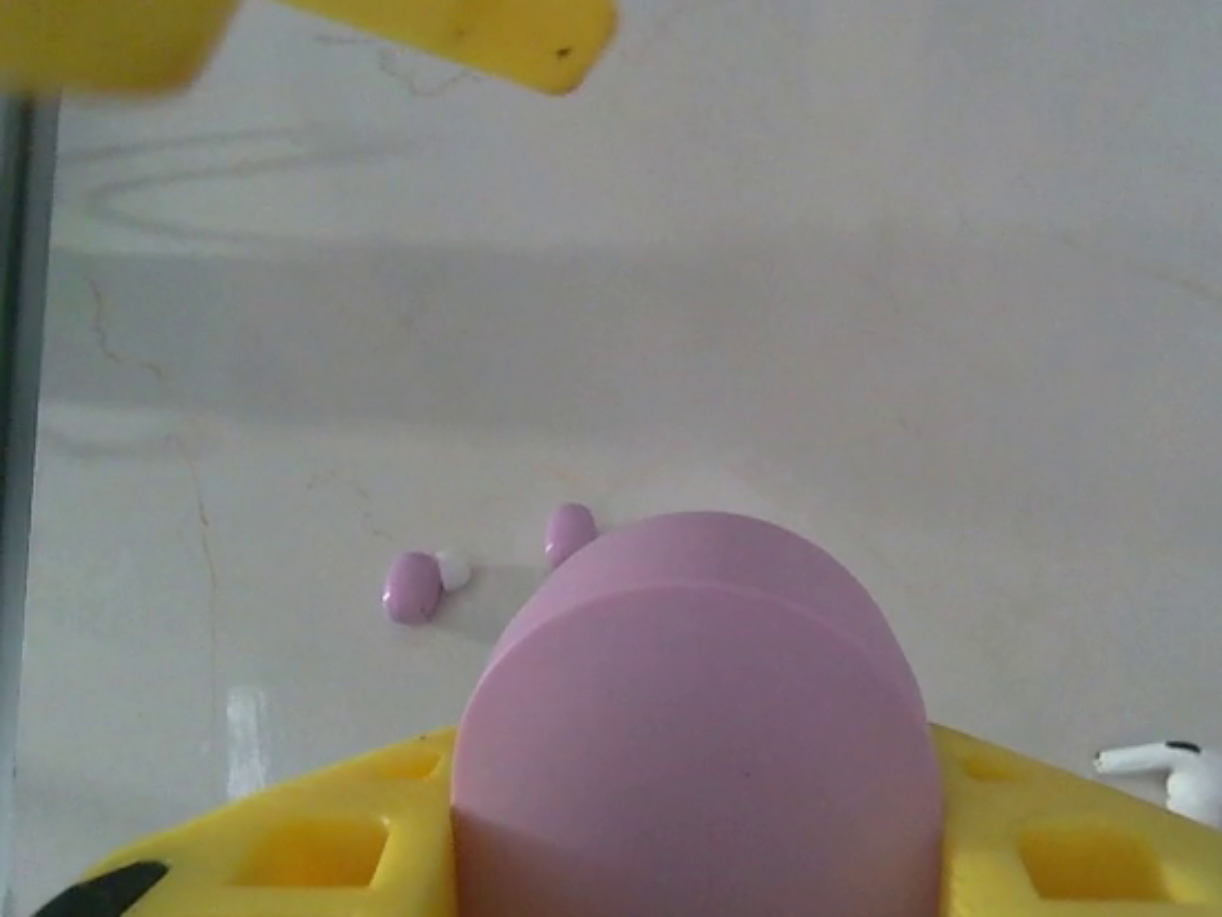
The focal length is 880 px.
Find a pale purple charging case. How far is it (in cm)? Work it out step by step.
Position in the image: (697, 786)
Opposite edges: (455, 752), (933, 752)
Apparent size = 933 − 455 = 478 px
Real size ≈ 3.7 cm
Distance = focal length × real size ÷ apparent size = 880 × 3.7 ÷ 478 = 6.8 cm
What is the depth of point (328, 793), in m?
0.07
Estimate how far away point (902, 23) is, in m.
0.40
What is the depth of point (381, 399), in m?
0.30
